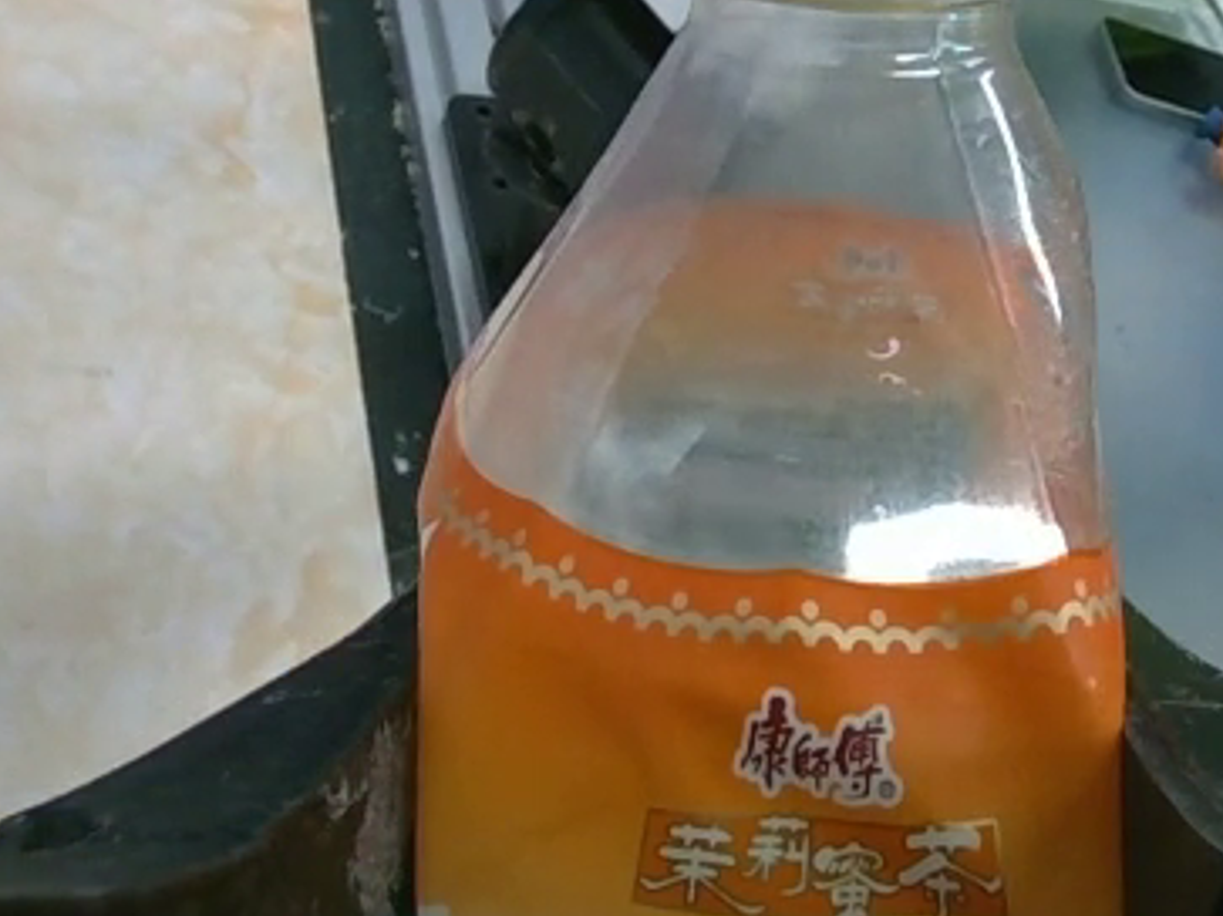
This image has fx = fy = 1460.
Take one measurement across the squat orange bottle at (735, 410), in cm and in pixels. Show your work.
Real size: about 4.6 cm
Edges: (449, 410), (1089, 410)
Size in the image = 1089 - 449 = 640 px
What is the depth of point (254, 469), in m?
0.476
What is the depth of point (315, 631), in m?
0.451
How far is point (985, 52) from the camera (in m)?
0.105
